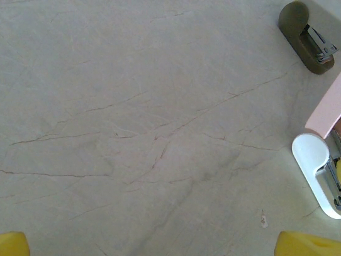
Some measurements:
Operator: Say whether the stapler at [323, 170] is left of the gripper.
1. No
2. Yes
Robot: 1
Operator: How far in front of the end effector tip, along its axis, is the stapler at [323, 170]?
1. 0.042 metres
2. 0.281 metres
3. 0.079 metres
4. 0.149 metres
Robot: 3
